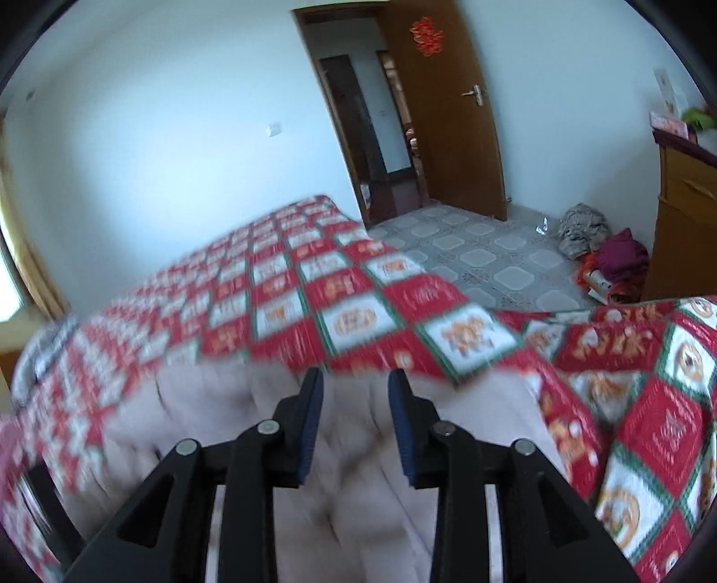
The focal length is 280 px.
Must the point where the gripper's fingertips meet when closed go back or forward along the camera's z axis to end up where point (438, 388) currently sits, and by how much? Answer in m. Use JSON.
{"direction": "forward", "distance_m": 0.065}

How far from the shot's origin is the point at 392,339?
273 mm

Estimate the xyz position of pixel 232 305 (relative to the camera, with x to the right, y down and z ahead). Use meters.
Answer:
(-0.208, 0.005, 0.457)

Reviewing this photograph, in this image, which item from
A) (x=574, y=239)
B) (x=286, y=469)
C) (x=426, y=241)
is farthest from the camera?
(x=426, y=241)

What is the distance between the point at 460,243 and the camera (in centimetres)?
154.3

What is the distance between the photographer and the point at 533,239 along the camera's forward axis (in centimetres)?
134.5

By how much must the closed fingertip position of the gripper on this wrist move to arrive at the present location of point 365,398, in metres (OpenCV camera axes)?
(0.012, 0.040, 0.081)

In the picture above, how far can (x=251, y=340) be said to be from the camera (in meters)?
0.349

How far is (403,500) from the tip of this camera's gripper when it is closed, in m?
0.090

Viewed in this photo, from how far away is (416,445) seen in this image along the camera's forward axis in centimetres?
7.1

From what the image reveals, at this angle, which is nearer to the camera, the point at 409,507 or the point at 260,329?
the point at 409,507

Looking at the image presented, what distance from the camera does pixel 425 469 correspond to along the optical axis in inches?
2.49

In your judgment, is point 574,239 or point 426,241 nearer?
point 574,239

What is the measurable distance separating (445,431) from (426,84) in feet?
7.678

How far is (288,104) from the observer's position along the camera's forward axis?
49.31 inches

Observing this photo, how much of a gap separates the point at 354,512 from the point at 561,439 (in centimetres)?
14.9

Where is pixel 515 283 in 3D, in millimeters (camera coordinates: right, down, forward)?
(772, -88, 1111)

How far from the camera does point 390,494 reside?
13.9cm

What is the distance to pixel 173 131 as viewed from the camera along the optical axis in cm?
107.6

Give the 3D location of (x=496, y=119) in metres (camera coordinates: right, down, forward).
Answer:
(1.004, -1.248, 1.365)

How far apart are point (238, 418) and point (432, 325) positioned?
204mm

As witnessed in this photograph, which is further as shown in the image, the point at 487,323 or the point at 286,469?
the point at 487,323

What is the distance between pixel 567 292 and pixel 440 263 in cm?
69.4

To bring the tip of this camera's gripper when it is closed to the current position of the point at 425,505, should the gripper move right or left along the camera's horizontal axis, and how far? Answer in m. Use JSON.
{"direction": "right", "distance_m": 0.044}

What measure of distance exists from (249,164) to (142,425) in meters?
1.504

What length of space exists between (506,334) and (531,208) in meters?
1.856

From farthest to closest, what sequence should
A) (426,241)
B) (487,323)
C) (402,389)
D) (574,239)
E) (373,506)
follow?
(426,241) → (574,239) → (487,323) → (373,506) → (402,389)
